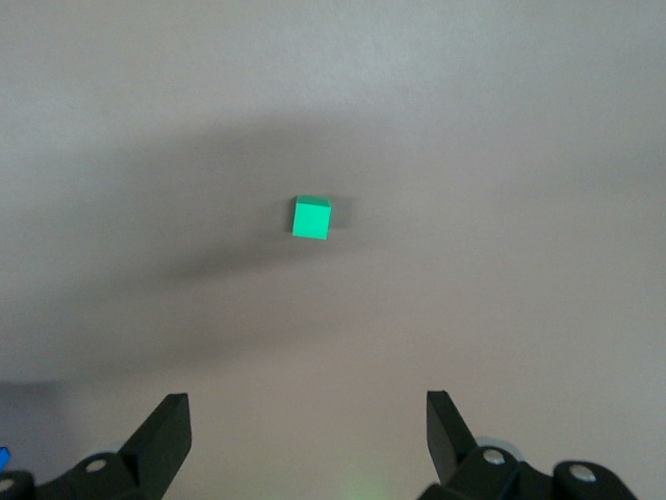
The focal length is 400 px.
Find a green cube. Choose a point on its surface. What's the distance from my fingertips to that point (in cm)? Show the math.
Where the fingertips would meet: at (309, 398), depth ≈ 16.4 cm
Green cube: at (313, 210), depth ≈ 42.0 cm
Forward = object depth - fingertip depth = 42.0 - 16.4 = 25.6 cm
Right of the fingertips ≈ -1.2 cm
Down from the fingertips ≈ -10.2 cm
Straight-line distance = √(forward² + right² + down²) = √(25.6² + (-1.2)² + (-10.2)²) = 27.6 cm
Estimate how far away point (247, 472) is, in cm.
58.5
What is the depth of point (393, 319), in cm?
50.8
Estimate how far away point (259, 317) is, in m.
0.495
